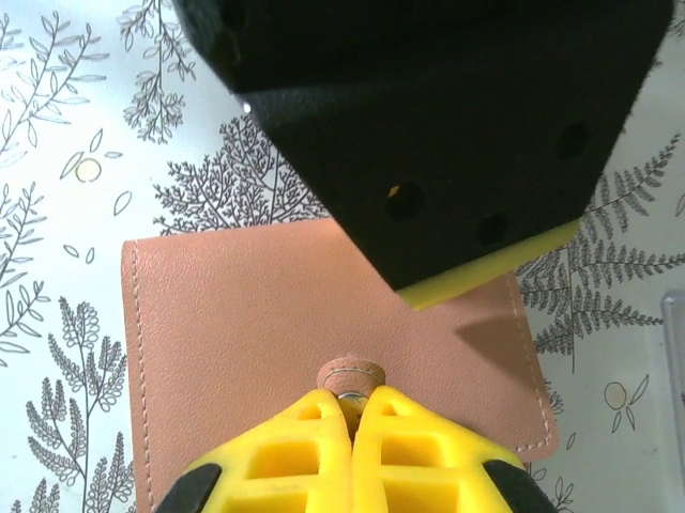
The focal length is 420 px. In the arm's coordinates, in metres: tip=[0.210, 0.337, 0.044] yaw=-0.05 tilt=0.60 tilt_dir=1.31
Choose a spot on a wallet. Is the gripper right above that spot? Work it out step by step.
Wallet: pixel (237, 314)
Where the gripper would land: (334, 390)
Error right in the image ≈ -0.027 m
Error up in the image ≈ 0.023 m
Image right, in the arm's axes = (cos(yaw), sin(yaw)) = (cos(-0.05), sin(-0.05)) = (0.999, -0.050)
Image up, in the arm's axes = (-sin(yaw), cos(yaw)) = (0.050, 0.999)
Move = error right · image right + error up · image up = -0.027 · (0.999, -0.050) + 0.023 · (0.050, 0.999) = (-0.026, 0.024) m
Goal = tip + move = (0.210, 0.337) + (-0.026, 0.024) = (0.184, 0.361) m
Distance to move = √((-0.026)² + 0.024²) = 0.035 m
Lined up (within 0.02 m)? 0.035 ≥ 0.02, so no
